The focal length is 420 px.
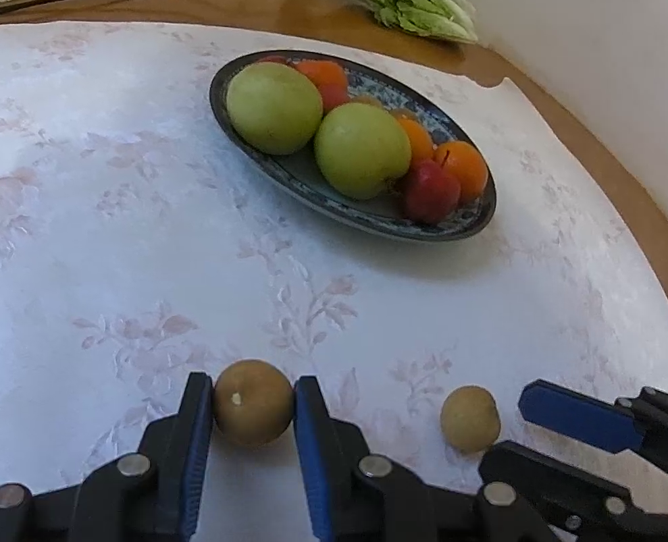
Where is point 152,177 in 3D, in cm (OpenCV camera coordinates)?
(-8.1, -4.3, 17.2)

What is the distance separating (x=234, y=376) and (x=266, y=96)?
12.4cm

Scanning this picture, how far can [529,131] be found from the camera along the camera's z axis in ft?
1.30

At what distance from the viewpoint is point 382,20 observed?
1.530ft

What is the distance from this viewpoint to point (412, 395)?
156 mm

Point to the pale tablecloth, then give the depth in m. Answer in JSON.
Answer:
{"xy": [30, 225], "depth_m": 0.134}

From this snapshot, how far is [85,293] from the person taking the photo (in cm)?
12.8

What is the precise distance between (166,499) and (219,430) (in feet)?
0.14

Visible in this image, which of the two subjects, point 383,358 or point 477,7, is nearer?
point 383,358

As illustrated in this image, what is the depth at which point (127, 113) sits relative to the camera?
0.19 metres

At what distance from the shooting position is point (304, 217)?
0.629 ft

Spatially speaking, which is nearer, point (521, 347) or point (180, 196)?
point (180, 196)

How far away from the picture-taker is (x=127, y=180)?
0.17 m

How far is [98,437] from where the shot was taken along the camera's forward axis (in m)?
0.10

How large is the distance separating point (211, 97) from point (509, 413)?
0.686ft

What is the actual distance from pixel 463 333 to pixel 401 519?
0.13 meters

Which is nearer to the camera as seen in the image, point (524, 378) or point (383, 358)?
point (383, 358)

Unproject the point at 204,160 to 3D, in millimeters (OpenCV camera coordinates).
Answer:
(-61, -55, 191)
